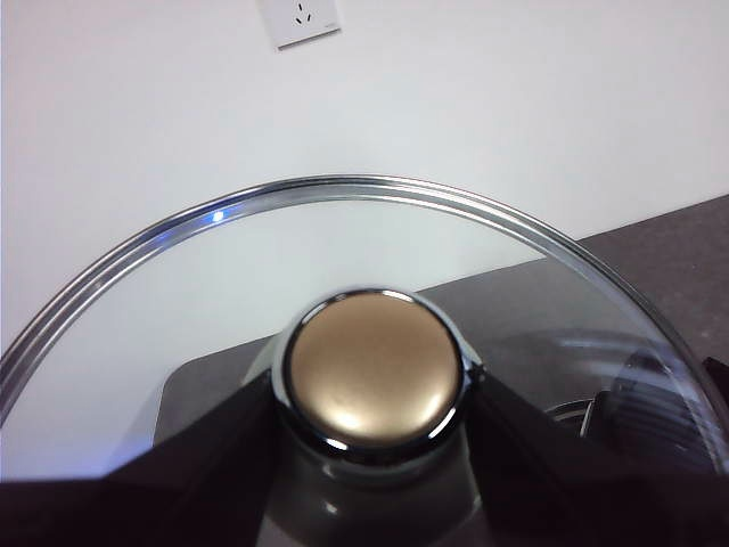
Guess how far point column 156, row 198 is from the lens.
The camera is 30.1 inches from point column 156, row 198.
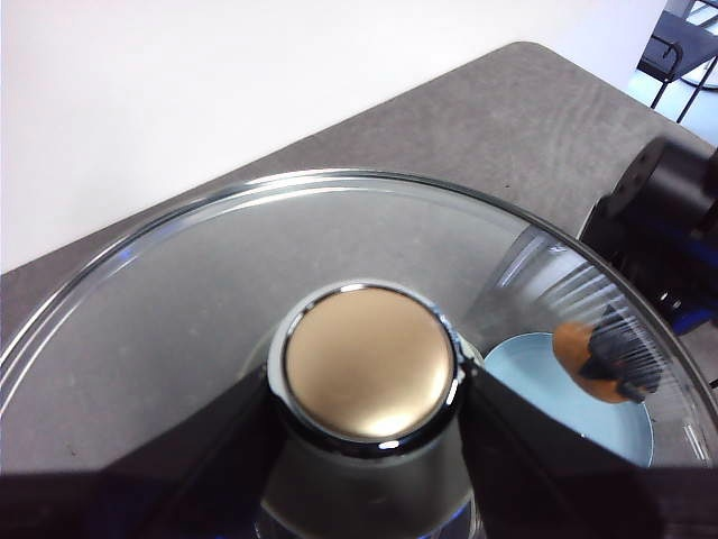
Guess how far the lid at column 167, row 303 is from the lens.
The camera is 20.5 inches from the lid at column 167, row 303.
